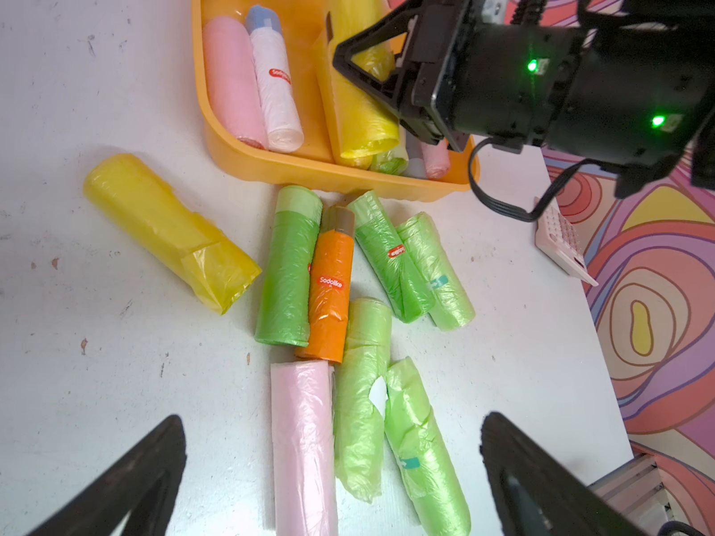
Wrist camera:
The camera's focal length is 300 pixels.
the pink roll at (303, 438) lateral displacement	Left: 21 mm
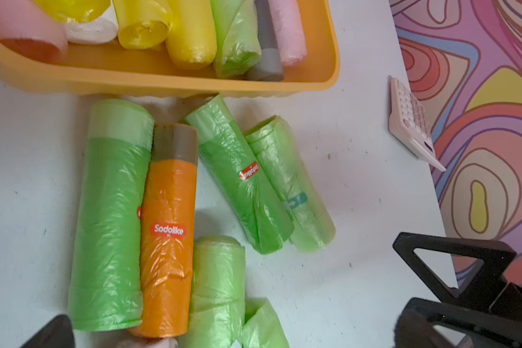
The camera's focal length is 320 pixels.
the light green roll at (269, 138) lateral displacement	Right: 39 mm
